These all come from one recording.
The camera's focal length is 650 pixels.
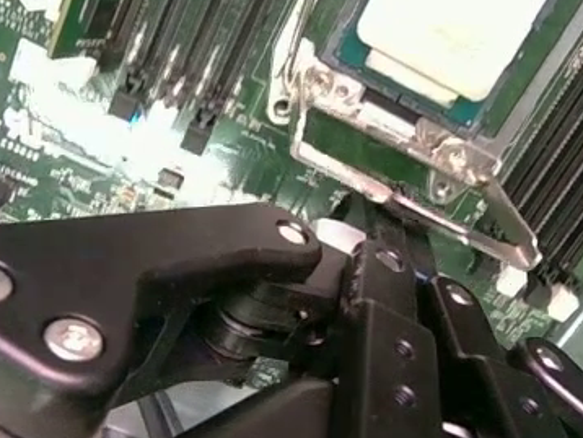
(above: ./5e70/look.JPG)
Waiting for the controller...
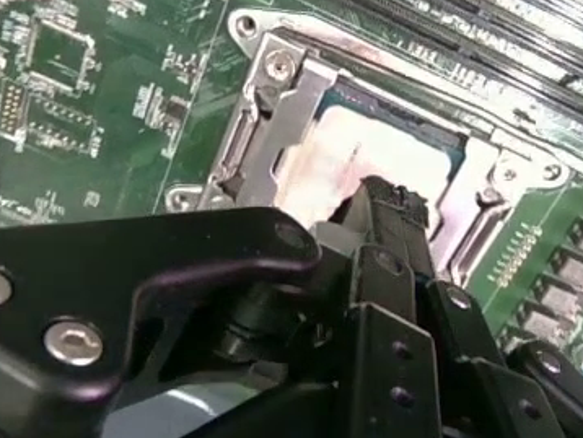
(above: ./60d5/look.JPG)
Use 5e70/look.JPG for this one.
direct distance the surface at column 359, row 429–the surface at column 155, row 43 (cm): 14
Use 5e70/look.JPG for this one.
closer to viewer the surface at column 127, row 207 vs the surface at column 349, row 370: surface at column 349, row 370
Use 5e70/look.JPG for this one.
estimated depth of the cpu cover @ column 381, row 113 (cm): 19
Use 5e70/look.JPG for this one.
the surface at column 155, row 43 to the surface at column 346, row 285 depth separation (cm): 6
